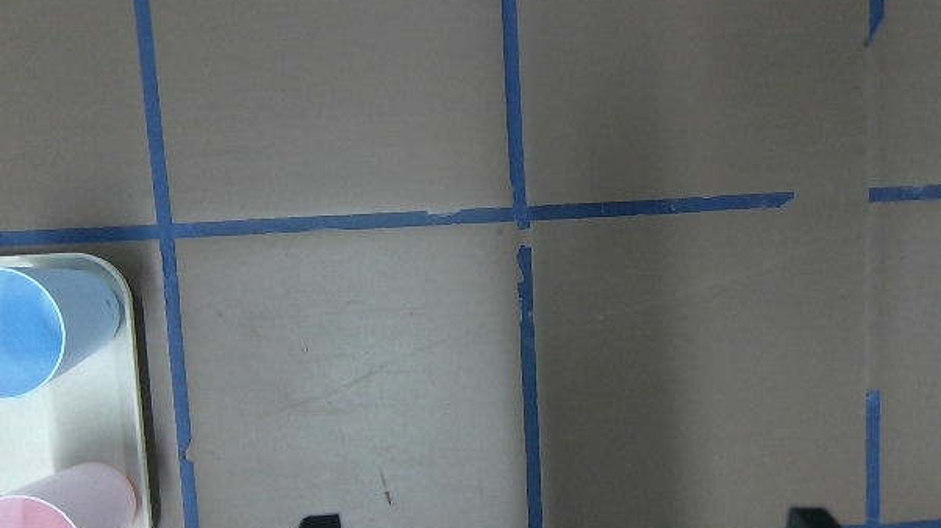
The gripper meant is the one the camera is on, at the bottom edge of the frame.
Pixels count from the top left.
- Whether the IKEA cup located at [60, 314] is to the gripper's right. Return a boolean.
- false
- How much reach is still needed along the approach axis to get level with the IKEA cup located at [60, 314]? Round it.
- 25 centimeters
